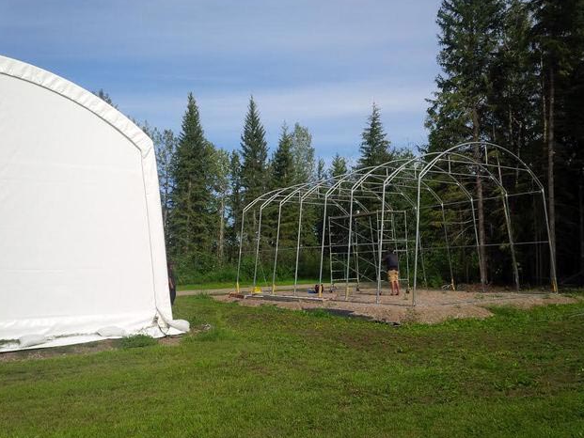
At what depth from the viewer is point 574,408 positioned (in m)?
5.01

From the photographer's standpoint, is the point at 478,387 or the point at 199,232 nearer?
the point at 478,387

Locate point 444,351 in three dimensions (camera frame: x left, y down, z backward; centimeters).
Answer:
(-237, 207, -839)

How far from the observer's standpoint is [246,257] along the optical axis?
37705mm

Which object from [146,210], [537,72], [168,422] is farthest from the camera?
[537,72]

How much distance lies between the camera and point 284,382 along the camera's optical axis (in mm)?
6663

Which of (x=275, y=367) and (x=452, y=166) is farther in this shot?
(x=452, y=166)

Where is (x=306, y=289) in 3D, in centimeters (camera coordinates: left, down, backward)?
(-59, 298, -2262)

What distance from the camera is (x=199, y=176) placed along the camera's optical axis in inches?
1732

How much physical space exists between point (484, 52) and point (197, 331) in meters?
19.3

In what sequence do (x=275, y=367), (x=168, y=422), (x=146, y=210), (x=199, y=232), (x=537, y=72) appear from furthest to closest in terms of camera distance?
(x=199, y=232), (x=537, y=72), (x=146, y=210), (x=275, y=367), (x=168, y=422)

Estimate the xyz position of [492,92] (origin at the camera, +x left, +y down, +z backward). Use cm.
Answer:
(-890, -562, -2389)

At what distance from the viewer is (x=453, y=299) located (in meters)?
15.3

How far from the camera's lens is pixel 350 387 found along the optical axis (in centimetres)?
626

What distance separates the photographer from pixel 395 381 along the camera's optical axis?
6.42 m

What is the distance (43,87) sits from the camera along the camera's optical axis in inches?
407

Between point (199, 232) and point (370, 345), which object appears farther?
point (199, 232)

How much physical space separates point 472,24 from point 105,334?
21109 mm

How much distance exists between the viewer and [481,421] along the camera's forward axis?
483cm

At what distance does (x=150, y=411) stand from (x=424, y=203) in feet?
82.4

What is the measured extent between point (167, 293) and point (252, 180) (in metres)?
34.6

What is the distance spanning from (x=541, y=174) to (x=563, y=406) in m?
18.1

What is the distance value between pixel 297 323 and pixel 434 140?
51.1 feet
